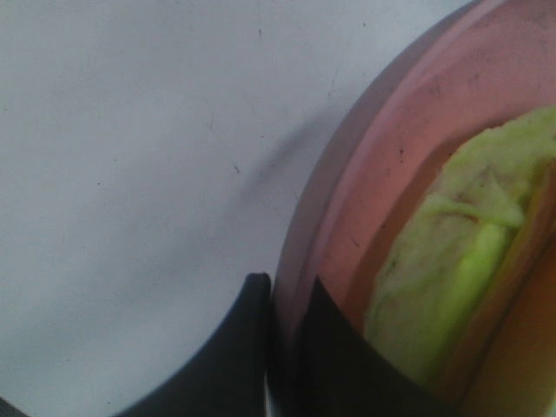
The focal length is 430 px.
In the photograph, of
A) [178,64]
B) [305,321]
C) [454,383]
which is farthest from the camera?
[178,64]

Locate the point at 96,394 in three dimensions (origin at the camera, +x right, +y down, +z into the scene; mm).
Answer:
(-96, 108, 234)

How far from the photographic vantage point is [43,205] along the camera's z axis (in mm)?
216

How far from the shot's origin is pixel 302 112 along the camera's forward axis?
10.96 inches

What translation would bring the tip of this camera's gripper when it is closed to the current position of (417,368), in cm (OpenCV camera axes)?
(3.8, 1.8, 0.0)

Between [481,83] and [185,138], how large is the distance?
0.160 m

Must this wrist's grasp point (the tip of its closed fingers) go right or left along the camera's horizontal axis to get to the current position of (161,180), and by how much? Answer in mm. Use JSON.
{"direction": "left", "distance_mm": 65}

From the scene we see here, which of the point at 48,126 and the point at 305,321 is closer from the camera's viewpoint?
the point at 305,321

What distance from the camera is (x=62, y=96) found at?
0.216 m

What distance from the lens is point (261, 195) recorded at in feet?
0.883

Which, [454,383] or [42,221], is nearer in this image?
[454,383]

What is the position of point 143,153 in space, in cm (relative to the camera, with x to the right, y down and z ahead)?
(-7.2, -2.1, 23.5)

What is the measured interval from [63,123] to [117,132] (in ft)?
0.082

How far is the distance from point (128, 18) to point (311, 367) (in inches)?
8.29

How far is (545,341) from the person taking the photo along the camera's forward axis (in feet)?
0.366

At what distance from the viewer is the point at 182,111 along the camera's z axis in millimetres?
243

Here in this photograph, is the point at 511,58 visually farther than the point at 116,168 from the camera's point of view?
No

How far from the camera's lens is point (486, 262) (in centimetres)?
12.3

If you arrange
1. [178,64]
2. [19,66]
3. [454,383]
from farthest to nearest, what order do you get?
[178,64] → [19,66] → [454,383]

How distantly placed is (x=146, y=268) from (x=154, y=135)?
0.074 metres

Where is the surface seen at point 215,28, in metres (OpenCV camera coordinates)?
(-0.036, -0.093, 0.249)

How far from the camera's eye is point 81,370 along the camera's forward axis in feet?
0.751

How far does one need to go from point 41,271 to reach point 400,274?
0.179 metres

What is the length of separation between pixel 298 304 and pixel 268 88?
0.630ft

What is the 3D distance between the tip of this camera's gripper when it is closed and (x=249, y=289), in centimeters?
2.0

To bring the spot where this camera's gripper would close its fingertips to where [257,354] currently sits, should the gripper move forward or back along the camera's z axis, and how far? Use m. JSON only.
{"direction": "back", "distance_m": 0.042}

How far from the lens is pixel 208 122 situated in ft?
0.822
